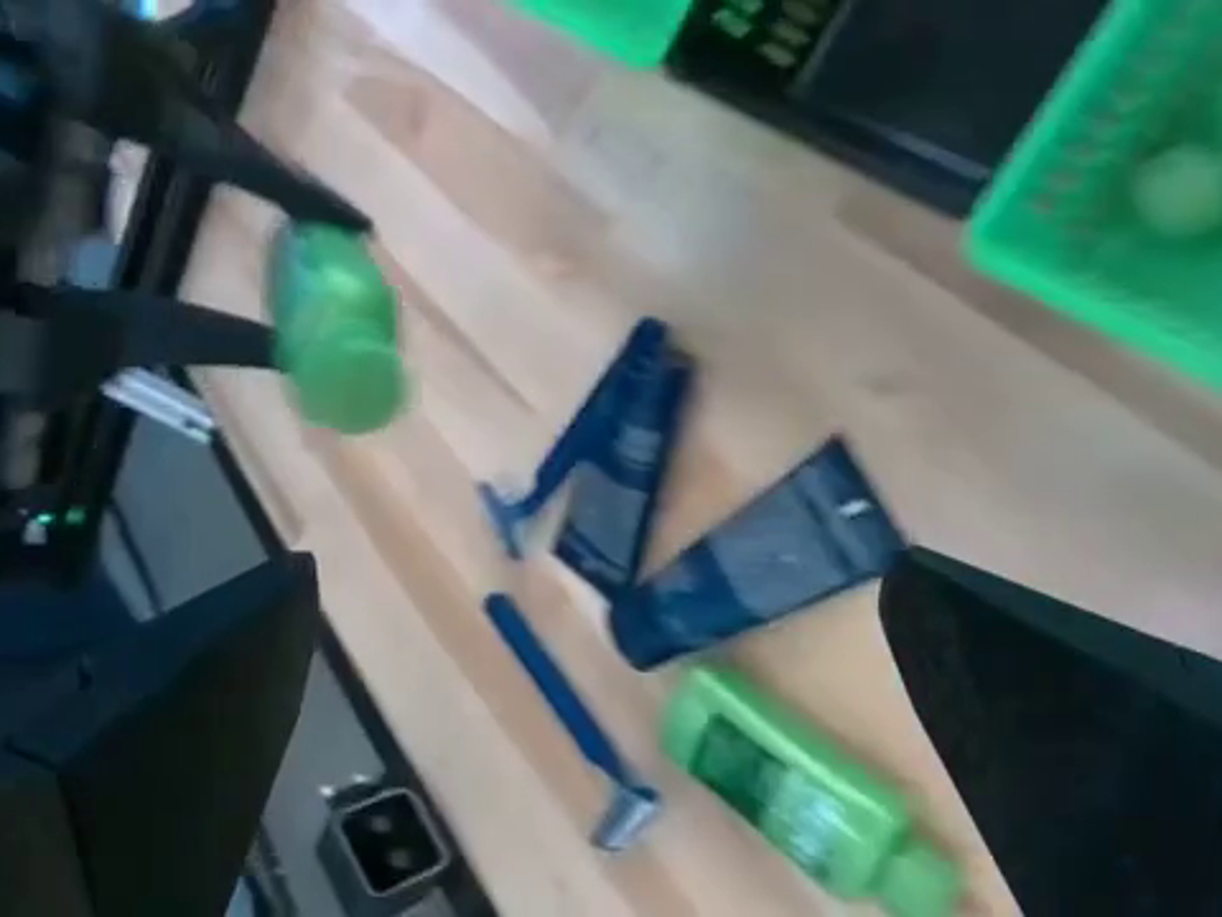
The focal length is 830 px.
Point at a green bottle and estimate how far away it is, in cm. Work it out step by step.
Pixel: (826, 811)
Edges: (778, 847), (848, 756)
Apparent size = √((848 − 778)² + (847 − 756)²) = 115 px
True size ≈ 3.5 cm
Distance = focal length × true size ÷ apparent size = 830 × 3.5 ÷ 115 = 25.3 cm
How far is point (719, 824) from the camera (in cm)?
29.8
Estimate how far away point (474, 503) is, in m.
0.389
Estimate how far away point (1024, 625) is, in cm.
8.1
